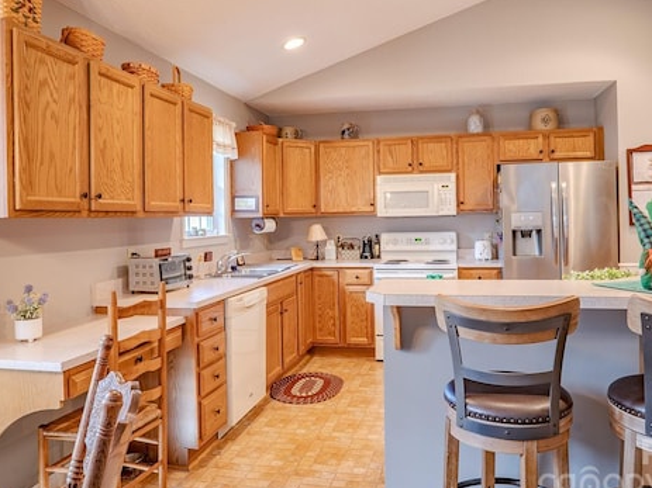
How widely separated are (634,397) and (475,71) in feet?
11.2

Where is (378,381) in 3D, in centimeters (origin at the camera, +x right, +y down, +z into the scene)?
(42, 112, 428)

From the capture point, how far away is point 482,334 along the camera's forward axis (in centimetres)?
153

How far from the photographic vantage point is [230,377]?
3263mm

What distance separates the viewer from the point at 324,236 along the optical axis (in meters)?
5.35

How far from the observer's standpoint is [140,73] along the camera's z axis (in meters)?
2.88

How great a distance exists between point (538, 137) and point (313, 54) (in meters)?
2.20

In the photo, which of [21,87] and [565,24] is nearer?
[21,87]

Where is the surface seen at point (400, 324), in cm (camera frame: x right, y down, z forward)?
(31, 33, 215)

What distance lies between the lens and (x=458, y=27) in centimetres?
445

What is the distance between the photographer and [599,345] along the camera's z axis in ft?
6.58

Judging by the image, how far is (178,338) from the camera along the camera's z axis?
280 cm

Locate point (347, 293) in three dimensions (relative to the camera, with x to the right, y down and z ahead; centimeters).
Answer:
(20, 46, 497)

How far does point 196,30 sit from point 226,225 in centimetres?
184

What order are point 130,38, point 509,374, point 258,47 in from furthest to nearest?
1. point 258,47
2. point 130,38
3. point 509,374

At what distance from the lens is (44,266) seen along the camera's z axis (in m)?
2.61

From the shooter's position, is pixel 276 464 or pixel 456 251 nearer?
pixel 276 464

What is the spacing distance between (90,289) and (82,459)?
2.11 meters

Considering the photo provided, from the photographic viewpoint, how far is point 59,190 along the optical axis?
2264 mm

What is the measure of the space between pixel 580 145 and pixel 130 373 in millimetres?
4211

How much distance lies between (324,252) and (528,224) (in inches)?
84.0

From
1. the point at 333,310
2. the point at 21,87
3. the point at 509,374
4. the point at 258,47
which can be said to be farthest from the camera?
the point at 333,310

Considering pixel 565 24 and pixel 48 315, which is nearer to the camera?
pixel 48 315
